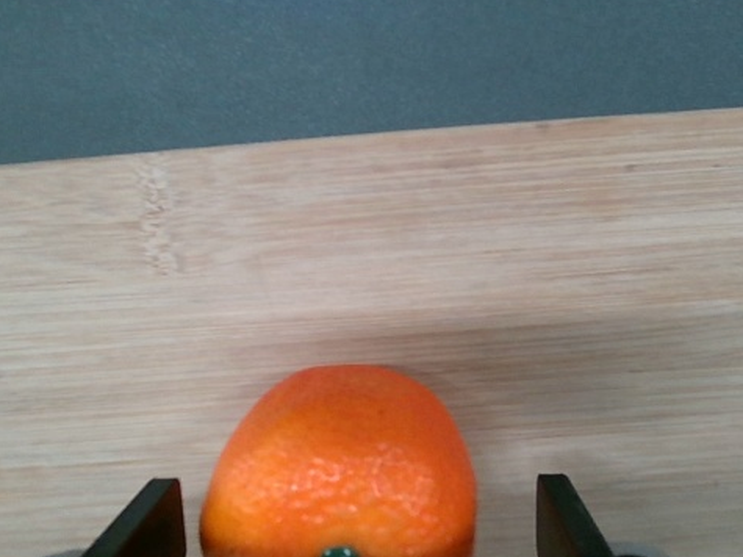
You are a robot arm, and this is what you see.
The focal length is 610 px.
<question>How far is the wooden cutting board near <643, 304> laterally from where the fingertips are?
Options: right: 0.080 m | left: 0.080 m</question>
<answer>right: 0.080 m</answer>
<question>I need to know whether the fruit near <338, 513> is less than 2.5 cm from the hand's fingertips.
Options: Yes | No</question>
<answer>No</answer>
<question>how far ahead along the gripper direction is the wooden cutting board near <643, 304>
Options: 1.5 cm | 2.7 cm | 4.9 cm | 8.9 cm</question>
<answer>1.5 cm</answer>
